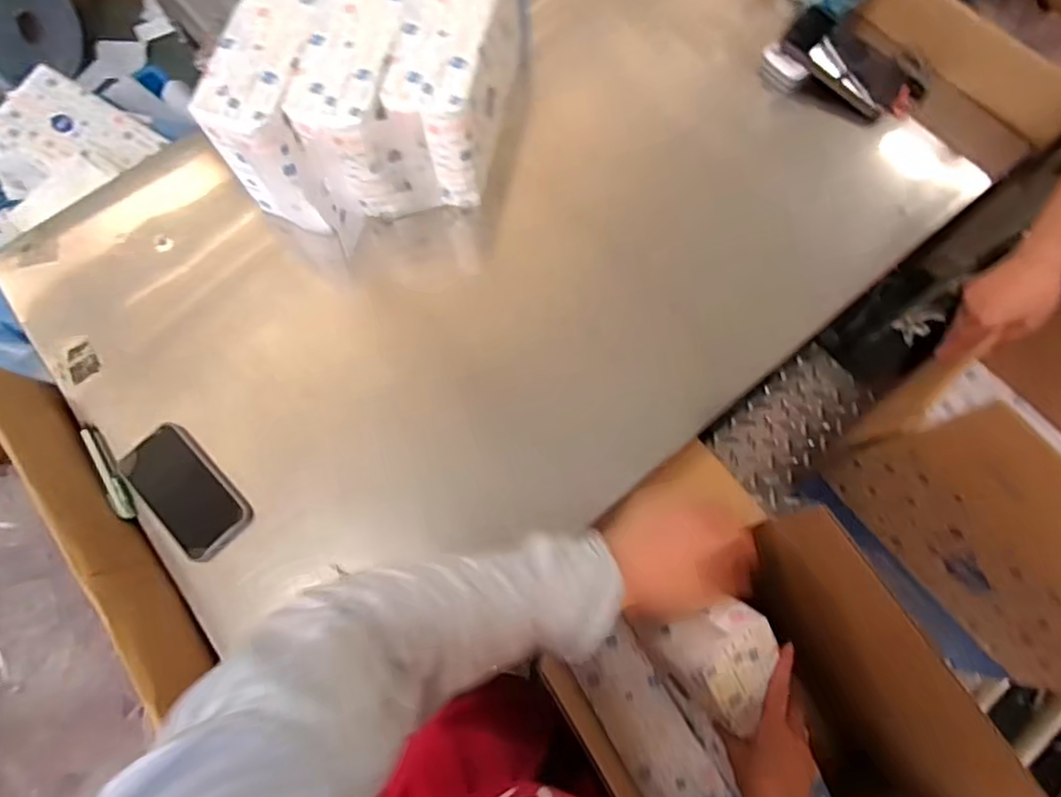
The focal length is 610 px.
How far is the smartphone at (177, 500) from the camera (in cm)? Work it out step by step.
Edges: (142, 440), (228, 542)
True size across the line of sight: about 14.3 cm
Size in the image = sqrt((228 - 142)^2 + (542 - 440)^2) = 133 px
Depth = focal length * true size / size in the image = 610 * 14.3 / 133 = 65.6 cm
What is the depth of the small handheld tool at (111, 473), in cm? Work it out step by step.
Edges: (88, 426), (130, 521)
True size across the line of sight: about 11.1 cm
Size in the image = sqrt((130 - 88)^2 + (521 - 426)^2) = 104 px
Depth = focal length * true size / size in the image = 610 * 11.1 / 104 = 65.1 cm
